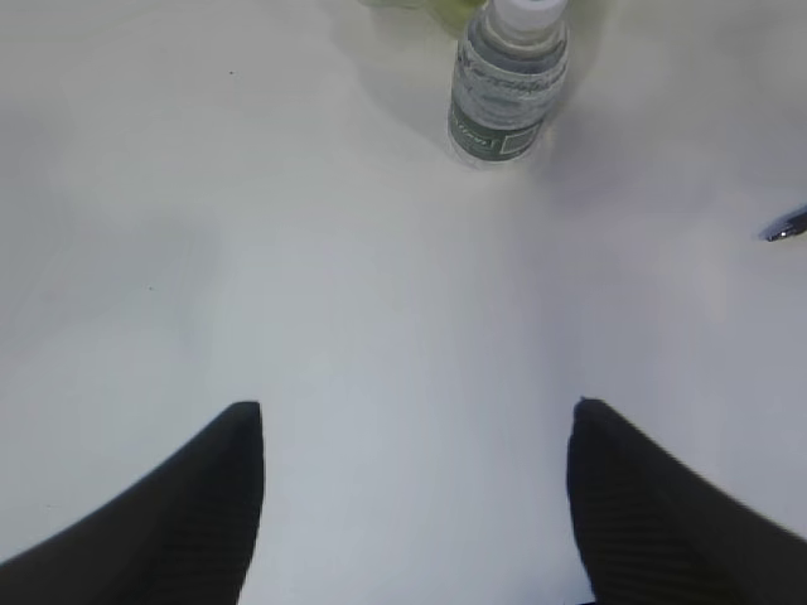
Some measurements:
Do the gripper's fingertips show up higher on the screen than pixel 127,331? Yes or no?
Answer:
no
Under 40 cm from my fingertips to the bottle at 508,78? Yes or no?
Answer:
yes
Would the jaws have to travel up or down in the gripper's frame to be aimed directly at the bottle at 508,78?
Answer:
up
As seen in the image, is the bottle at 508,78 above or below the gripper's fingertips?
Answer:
above
